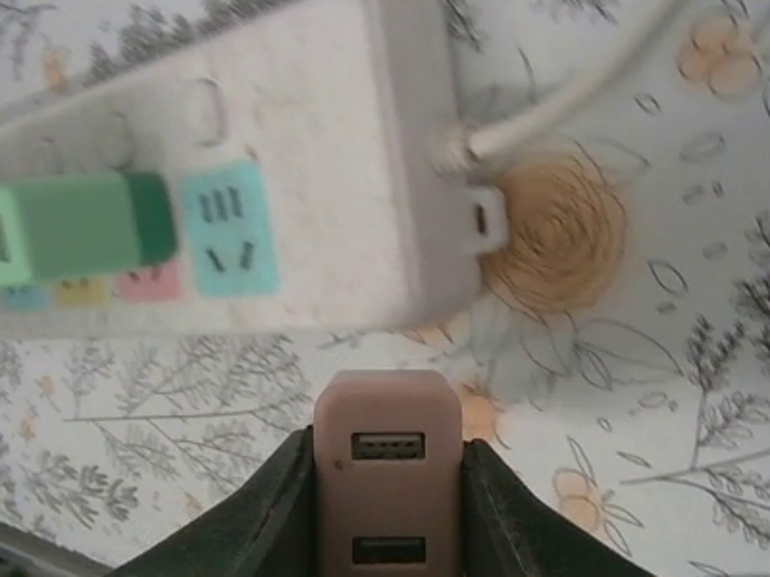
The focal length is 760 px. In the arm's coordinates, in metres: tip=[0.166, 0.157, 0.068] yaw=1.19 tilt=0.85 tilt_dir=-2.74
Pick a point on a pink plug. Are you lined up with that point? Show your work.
Pink plug: pixel (387, 512)
Going straight down, the gripper lands at: (536, 378)
Offset right in the picture ≈ 0.014 m, after correcting for the viewing angle (in raw pixels, the point is left of the landing spot)
Offset up in the picture ≈ -0.001 m
Picture right, in the arm's axes = (cos(yaw), sin(yaw)) = (cos(1.19), sin(1.19)) = (0.372, 0.928)
Picture up, in the arm's axes = (-sin(yaw), cos(yaw)) = (-0.928, 0.372)
Move = offset right * picture right + offset up * picture up = 0.014 * (0.372, 0.928) + (-0.001) * (-0.928, 0.372) = (0.006, 0.013) m
New position = tip + move = (0.166, 0.157) + (0.006, 0.013) = (0.172, 0.170) m
Length of the move = sqrt(0.006^2 + 0.013^2) = 0.014 m
Lined up (within 0.02 m)? 0.014 < 0.02, so yes
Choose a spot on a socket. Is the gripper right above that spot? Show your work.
Socket: pixel (339, 99)
Going straight down, the gripper lands at: (536, 378)
Offset right in the picture ≈ -0.035 m
Offset up in the picture ≈ 0.067 m
Picture right, in the arm's axes = (cos(yaw), sin(yaw)) = (cos(1.19), sin(1.19)) = (0.372, 0.928)
Picture up, in the arm's axes = (-sin(yaw), cos(yaw)) = (-0.928, 0.372)
Move = offset right * picture right + offset up * picture up = -0.035 * (0.372, 0.928) + 0.067 * (-0.928, 0.372) = (-0.075, -0.008) m
New position = tip + move = (0.166, 0.157) + (-0.075, -0.008) = (0.091, 0.149) m
Length of the move = sqrt((-0.075)^2 + (-0.008)^2) = 0.075 m
Lined up (within 0.02 m)? 0.075 >= 0.02, so no
